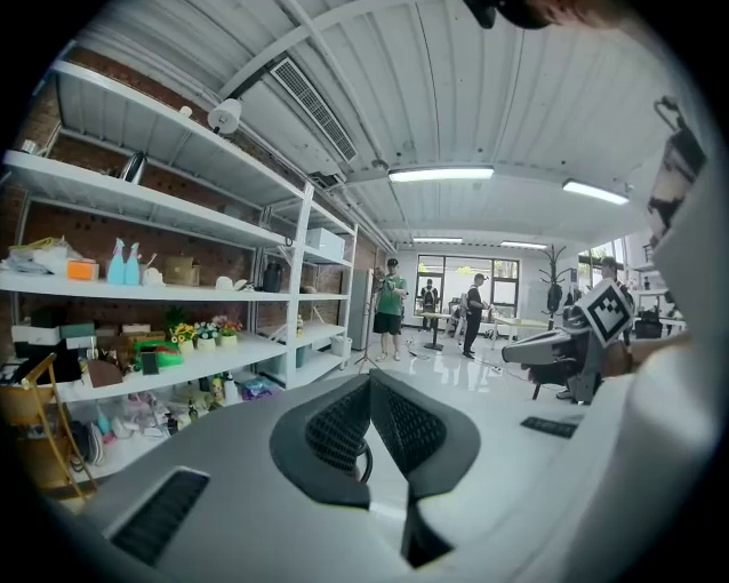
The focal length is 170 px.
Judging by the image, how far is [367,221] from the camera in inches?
127.02

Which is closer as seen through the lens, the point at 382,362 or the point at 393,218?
the point at 382,362

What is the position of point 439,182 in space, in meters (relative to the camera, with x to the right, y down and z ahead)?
(1.162, -1.702, 2.291)

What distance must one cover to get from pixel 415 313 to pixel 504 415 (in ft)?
14.36

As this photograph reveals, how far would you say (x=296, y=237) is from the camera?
4.261 ft

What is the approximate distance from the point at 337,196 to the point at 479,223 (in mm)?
3087

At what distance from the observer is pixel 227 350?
3.231ft

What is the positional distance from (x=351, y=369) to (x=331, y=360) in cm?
35.8

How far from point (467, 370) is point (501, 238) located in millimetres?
3743

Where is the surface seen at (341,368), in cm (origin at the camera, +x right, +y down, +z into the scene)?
(-32.0, 105.3, 222.7)

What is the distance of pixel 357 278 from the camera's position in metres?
3.08

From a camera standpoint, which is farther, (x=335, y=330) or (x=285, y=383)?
(x=335, y=330)

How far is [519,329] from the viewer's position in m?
4.24

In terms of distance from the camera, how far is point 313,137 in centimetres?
131.3

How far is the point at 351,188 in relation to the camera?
9.002ft

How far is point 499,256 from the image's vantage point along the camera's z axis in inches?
190.28

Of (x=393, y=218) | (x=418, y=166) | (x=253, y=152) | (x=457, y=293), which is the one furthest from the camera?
(x=457, y=293)

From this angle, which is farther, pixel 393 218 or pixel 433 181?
pixel 393 218

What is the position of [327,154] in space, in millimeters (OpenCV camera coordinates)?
(-407, -1486, 1564)

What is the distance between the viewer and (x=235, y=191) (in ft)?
3.82

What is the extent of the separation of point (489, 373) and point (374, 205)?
370.0 centimetres

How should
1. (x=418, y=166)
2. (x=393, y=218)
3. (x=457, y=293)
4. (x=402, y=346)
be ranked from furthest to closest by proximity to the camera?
(x=457, y=293)
(x=393, y=218)
(x=402, y=346)
(x=418, y=166)

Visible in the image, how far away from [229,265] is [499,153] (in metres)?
3.19
